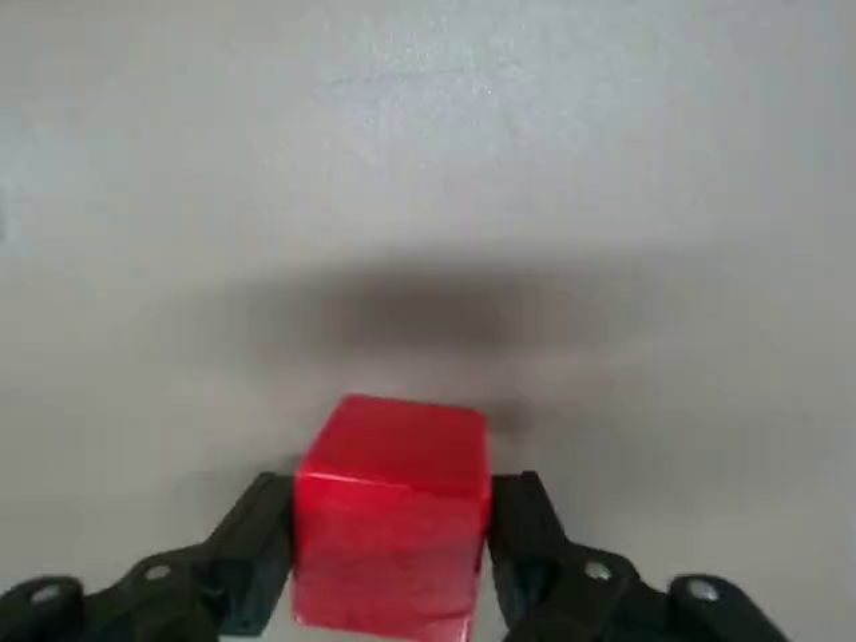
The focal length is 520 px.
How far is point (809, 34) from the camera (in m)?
0.140
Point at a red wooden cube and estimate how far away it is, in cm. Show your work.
Pixel: (387, 567)
Edge pixels: (295, 507), (485, 530)
Apparent size = √((485 - 295)² + (530 - 507)²) = 191 px
Actual size ≈ 4.4 cm
Depth = focal length × actual size / apparent size = 520 × 4.4 / 191 = 12.0 cm
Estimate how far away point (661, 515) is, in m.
0.174
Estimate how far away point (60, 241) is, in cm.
16.5
